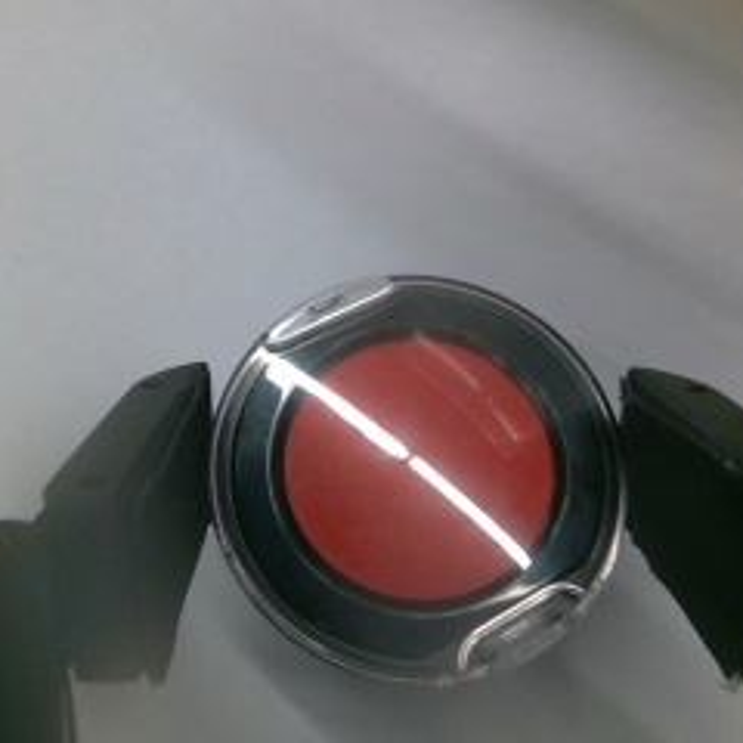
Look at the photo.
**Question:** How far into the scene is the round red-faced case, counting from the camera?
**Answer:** 3.2in

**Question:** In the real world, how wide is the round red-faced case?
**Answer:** 2.1in

